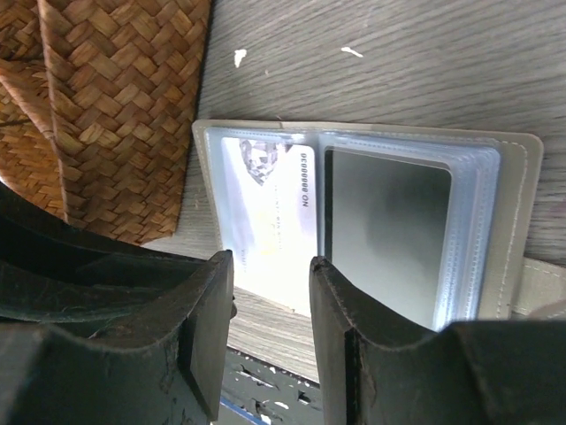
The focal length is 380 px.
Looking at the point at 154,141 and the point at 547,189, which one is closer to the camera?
the point at 547,189

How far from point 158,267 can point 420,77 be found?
142mm

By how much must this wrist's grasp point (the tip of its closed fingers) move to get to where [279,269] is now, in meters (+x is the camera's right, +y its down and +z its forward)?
(0.003, 0.010, 0.054)

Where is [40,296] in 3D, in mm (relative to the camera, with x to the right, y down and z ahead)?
(-87, 30, 134)

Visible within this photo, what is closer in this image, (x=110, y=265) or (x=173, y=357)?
(x=173, y=357)

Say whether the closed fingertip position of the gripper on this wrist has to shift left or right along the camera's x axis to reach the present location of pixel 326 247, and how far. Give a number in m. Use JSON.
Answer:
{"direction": "right", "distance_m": 0.025}

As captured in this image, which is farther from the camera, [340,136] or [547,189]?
[340,136]

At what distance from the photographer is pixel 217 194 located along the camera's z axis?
0.689 ft

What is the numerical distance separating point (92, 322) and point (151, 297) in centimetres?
2.5

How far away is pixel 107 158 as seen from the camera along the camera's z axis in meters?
0.196

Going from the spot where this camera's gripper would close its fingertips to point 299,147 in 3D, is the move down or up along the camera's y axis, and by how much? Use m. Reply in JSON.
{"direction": "up", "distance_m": 0.048}

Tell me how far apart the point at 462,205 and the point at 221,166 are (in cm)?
11.9

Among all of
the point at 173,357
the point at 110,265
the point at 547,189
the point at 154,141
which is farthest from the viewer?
the point at 154,141

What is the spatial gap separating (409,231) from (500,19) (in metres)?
0.072

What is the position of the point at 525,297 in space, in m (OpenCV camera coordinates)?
(0.084, 0.029, 0.131)

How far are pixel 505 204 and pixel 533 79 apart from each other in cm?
3.8

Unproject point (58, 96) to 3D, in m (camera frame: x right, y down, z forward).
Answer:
(-0.094, -0.048, 0.158)

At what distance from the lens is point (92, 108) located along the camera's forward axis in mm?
172

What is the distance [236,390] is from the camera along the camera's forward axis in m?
0.307

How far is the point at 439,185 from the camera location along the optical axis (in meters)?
0.129

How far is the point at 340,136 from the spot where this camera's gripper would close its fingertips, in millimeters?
58

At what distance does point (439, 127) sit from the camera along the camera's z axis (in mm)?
135

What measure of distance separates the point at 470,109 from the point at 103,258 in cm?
16.3

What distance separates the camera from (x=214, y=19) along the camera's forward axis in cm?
19.4

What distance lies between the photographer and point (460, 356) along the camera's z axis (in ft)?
0.119

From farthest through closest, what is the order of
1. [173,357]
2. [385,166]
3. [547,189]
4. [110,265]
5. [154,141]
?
[154,141] → [110,265] → [385,166] → [547,189] → [173,357]

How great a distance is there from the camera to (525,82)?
0.114 meters
